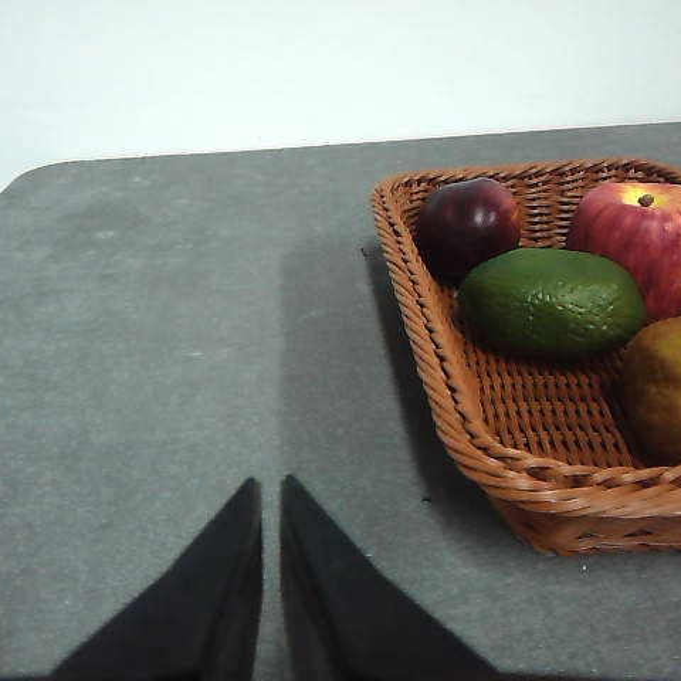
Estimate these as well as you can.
Would the green avocado at [539, 304] get closer to the centre if the camera's view shifted right? Answer: yes
If the picture were flipped upside down, would the brownish-yellow fruit at [668, 362] be below the red apple at [653, 227]? Answer: no
Working up from the photo's lower edge, would the brownish-yellow fruit at [668, 362] be met sooner than the red apple at [653, 227]? Answer: yes
To drag the brownish-yellow fruit at [668, 362] toward the centre of the photo, which way should it be pulled, left or right? Answer: left
For someone facing the lens head-on, which arm, right or left, could reach the red apple at [653, 227] without crossing their body? Answer: left
Held up as a printed transparency and seen from its printed side, which side of the brownish-yellow fruit at [668, 362] would the green avocado at [539, 304] be on, right or left? Answer: left
